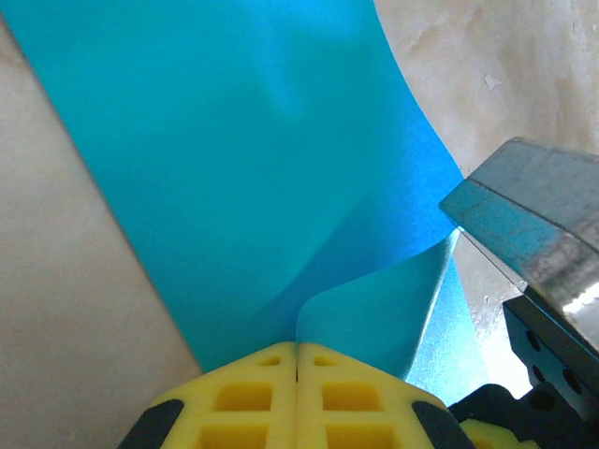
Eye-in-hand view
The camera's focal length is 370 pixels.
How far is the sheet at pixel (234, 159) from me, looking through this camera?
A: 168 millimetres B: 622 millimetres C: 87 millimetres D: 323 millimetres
C: 87 millimetres
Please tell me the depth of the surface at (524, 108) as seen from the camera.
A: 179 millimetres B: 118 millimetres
A: 179 millimetres
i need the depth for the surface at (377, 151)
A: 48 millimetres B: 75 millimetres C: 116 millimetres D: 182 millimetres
C: 116 millimetres
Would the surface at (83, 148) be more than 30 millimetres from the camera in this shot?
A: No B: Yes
B: Yes
